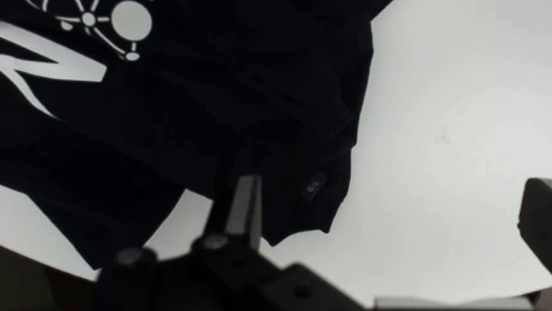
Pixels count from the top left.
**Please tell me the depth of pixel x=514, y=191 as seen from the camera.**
Maybe 31.2 cm.

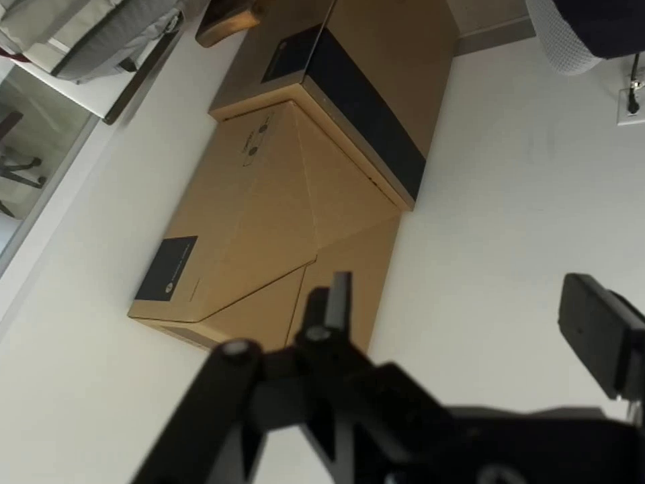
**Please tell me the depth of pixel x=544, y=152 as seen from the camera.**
Maybe 128.6 cm.

